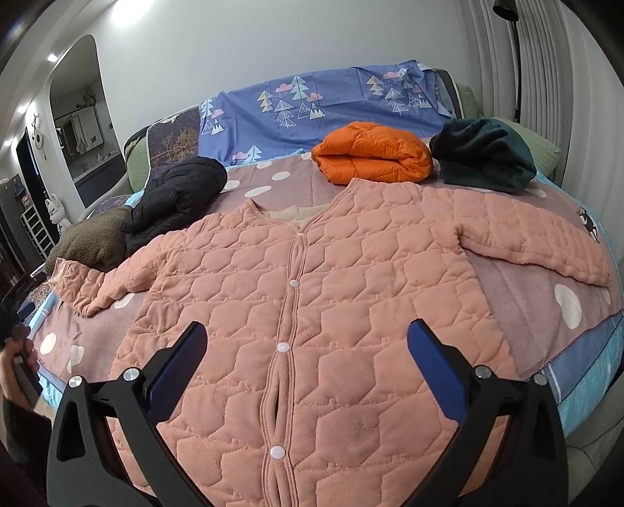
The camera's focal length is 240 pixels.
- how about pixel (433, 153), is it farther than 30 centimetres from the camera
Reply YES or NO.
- YES
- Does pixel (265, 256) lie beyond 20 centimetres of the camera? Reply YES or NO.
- YES
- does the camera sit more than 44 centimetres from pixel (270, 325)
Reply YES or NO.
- NO
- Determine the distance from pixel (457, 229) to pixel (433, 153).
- 28.6 centimetres
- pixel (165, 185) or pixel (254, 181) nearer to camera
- pixel (165, 185)
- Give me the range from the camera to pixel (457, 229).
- 27.1 centimetres
